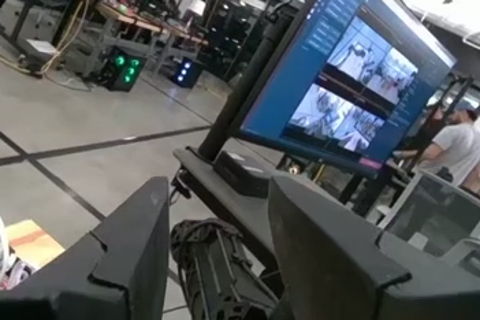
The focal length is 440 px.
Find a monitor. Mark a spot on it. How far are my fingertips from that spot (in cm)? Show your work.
Where the fingertips would meet: pixel (217, 190), depth: about 11.0 cm
Monitor: pixel (358, 66), depth: about 98.3 cm
Forward = object depth - fingertip depth = 98.3 - 11.0 = 87.3 cm
Right of the fingertips: about 39.7 cm
Down from the fingertips: about -12.4 cm
Straight-line distance = sqrt(forward^2 + right^2 + down^2) = sqrt(87.3^2 + 39.7^2 + (-12.4)^2) = 96.7 cm
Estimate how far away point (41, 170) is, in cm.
268.8
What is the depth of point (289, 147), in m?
1.01
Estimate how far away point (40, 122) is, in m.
3.26
